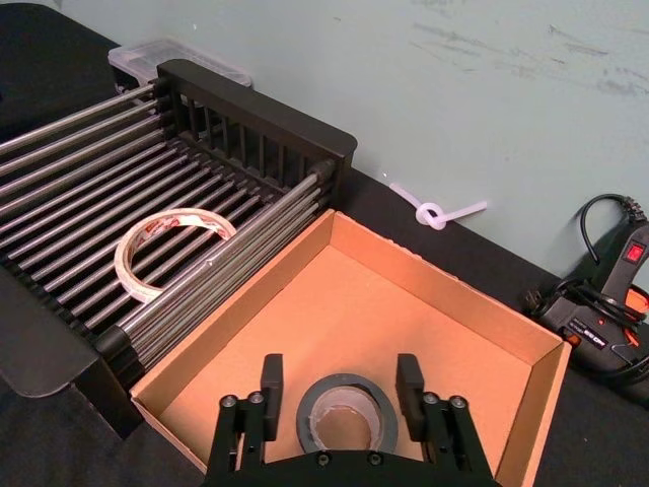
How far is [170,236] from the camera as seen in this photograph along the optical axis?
339mm

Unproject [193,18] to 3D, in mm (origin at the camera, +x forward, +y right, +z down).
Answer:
(477, -161, -278)

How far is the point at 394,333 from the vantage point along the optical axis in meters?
0.303

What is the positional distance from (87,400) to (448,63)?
0.331m

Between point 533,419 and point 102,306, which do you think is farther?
point 102,306

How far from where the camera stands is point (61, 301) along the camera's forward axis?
278mm

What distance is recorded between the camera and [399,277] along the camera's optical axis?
1.073ft

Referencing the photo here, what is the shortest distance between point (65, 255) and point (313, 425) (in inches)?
9.07

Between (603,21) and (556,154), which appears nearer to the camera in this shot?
(603,21)

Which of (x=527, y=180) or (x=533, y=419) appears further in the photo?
(x=527, y=180)

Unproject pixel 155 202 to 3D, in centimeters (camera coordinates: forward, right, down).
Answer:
(35.5, -15.3, -4.2)

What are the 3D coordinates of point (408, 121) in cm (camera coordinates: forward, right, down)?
(36.9, 7.5, -11.9)

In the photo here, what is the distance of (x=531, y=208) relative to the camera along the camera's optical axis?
0.339m

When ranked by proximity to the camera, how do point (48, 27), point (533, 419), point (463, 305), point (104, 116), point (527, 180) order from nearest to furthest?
point (533, 419)
point (463, 305)
point (527, 180)
point (104, 116)
point (48, 27)

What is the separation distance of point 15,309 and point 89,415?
0.294ft

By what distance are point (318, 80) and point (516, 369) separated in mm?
322

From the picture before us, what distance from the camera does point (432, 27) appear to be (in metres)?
0.309

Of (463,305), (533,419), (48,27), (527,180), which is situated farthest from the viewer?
(48,27)

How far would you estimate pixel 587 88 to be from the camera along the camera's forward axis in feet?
0.877

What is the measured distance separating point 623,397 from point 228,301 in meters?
0.289

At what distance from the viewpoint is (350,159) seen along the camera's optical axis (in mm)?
317

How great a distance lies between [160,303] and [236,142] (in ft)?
0.763

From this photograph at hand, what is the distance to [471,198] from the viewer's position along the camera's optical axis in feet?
1.216
